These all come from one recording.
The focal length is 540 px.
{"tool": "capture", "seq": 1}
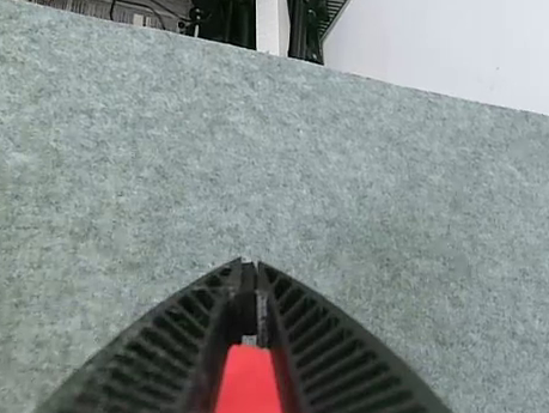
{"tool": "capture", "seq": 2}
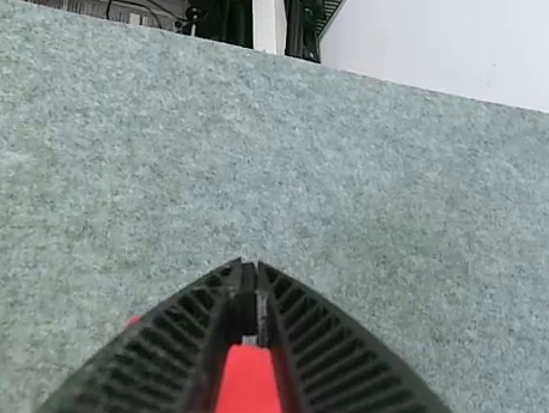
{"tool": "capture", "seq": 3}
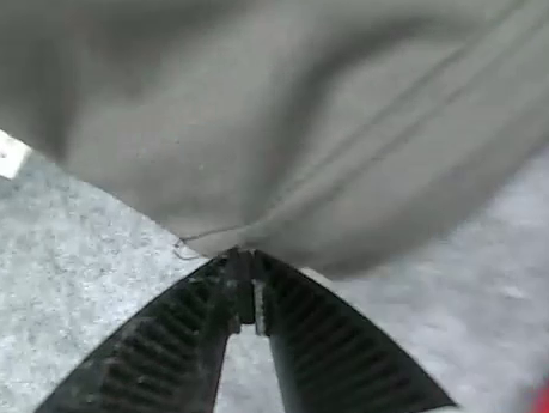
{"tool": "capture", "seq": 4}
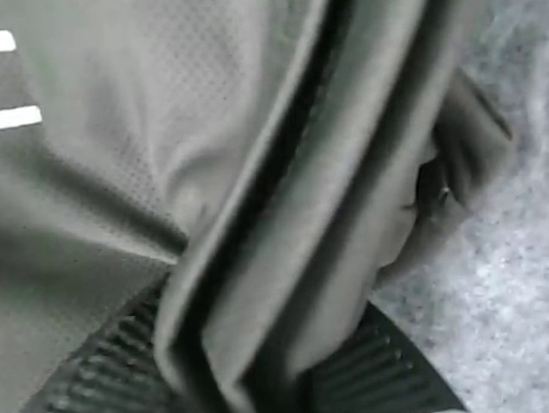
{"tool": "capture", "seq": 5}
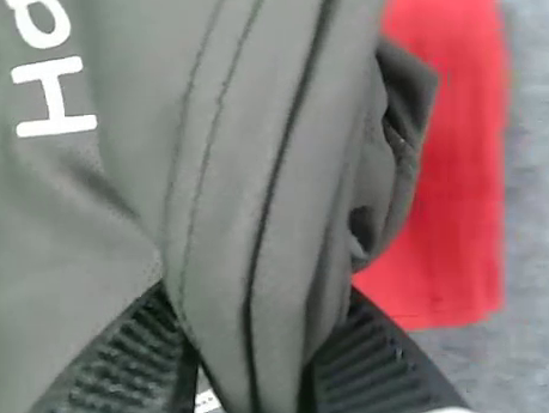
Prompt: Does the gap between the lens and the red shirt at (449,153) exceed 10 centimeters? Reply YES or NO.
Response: YES.

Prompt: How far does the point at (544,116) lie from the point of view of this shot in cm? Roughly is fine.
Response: About 23 centimeters from the camera.

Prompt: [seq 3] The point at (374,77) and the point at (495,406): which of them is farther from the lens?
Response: It's the point at (495,406).

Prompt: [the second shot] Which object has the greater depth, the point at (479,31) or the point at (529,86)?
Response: The point at (479,31) is further.

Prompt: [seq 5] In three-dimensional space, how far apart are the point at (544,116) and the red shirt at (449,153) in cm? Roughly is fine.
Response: That's roughly 5 centimeters.

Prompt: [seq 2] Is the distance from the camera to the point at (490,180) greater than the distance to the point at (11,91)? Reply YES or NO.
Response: YES.

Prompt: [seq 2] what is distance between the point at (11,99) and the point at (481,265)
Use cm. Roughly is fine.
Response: Just about 32 centimeters.

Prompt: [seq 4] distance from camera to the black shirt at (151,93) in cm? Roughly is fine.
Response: 10 centimeters.

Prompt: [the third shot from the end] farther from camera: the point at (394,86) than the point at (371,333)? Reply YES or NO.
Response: YES.

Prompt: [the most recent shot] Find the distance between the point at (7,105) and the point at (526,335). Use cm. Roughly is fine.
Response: I get 22 centimeters.

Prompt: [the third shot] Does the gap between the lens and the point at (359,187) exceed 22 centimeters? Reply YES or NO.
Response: NO.

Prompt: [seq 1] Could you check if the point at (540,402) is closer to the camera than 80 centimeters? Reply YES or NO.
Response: YES.

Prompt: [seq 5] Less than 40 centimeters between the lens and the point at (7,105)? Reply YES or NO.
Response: YES.

